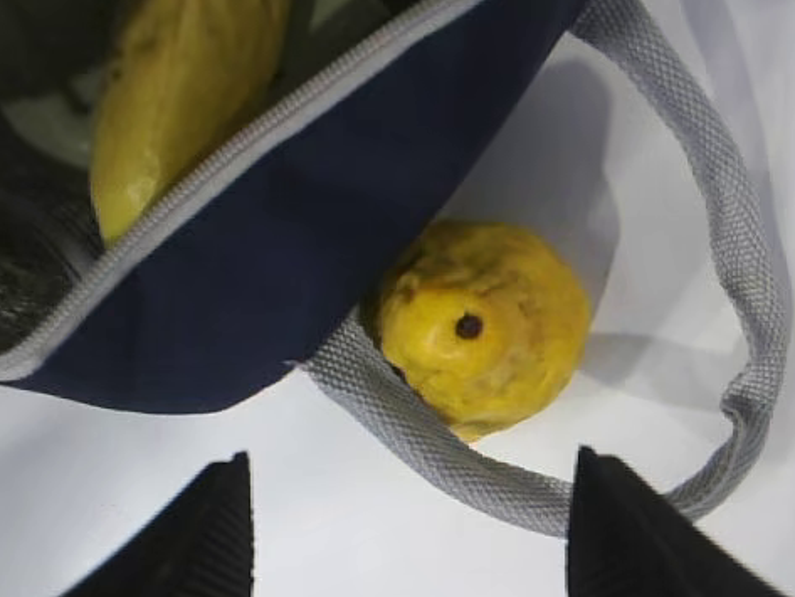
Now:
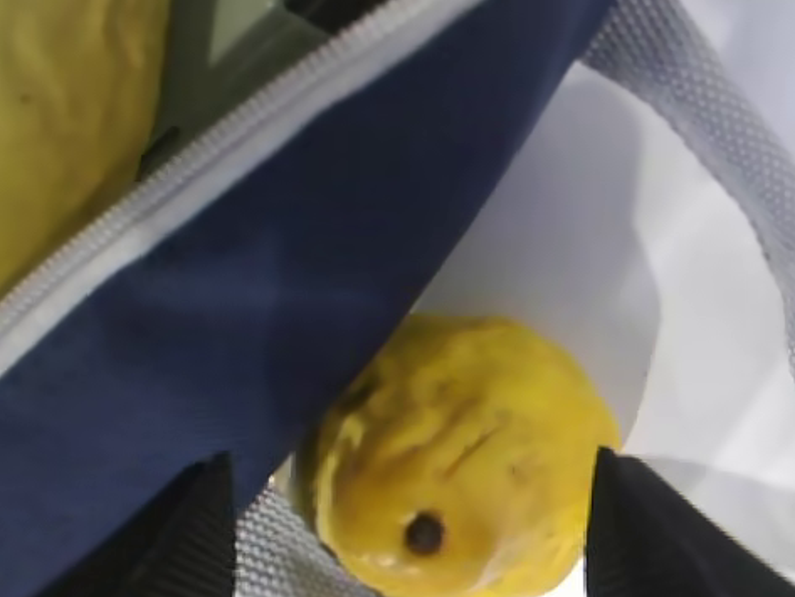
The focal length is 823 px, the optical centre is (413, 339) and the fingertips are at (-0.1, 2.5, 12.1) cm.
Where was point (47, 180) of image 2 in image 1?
[220, 89]
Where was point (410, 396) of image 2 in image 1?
[449, 258]
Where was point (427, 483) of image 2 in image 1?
[470, 296]
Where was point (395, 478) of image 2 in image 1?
[448, 293]
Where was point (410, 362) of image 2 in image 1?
[446, 242]
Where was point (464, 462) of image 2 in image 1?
[491, 291]
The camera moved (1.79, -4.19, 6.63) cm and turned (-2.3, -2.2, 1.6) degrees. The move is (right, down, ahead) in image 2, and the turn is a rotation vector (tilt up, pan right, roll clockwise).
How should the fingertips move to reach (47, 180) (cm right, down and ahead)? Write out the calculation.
In image 1: (220, 89)
Lens distortion: small
With the camera's turn undone = (220, 89) rotated by (2.3, 2.2, -1.6) degrees = (243, 60)
Shift in x = 243 − 47 = 196 px
Pixels from centre = 243 − 413 = -170 px
Depth = (focal length × move right − pixels from centre × move ahead) / shift = (823 × 1.79 − (-170) × 6.63) / 196 = (1473.17 − (-1127.1)) / 196 = 2600.27 / 196 = 13.3 cm
Right of the camera = (x − centre x) × depth / focal length = (47 − 413) × 13.3 / 823 = -5.9 cm
Down from the camera = (y − centre y) × depth / focal length = (180 − 339) × 13.3 / 823 = -2.6 cm
From the fingertips = (right, down, depth) − fingertips = (-5.9, -2.6, 13.3) − (-0.1, 2.5, 12.1) = (-5.8, -5.1, 1.2) cm
Between the fingers? no
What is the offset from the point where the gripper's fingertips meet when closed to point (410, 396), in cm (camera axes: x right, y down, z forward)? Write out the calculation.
In image 1: (449, 258)
Lens distortion: small
With the camera's turn undone = (449, 258) rotated by (2.3, 2.2, -1.6) degrees = (478, 223)
Shift in y = 223 − 396 = -173 px
Pixels from centre = 223 − 339 = -116 px
Depth = (focal length × move down − pixels from centre × move ahead) / shift = (823 × (-4.19) − (-116) × 6.63) / (-173) = (-3448.37 − (-769.08)) / (-173) = -2679.29 / (-173) = 15.5 cm
Right of the camera = (x − centre x) × depth / focal length = (410 − 413) × 15.5 / 823 = -0.1 cm
Down from the camera = (y − centre y) × depth / focal length = (396 − 339) × 15.5 / 823 = 1.1 cm
From the fingertips = (right, down, depth) − fingertips = (-0.1, 1.1, 15.5) − (-0.1, 2.5, 12.1) = (0.0, -1.4, 3.4) cm
Between the fingers? no
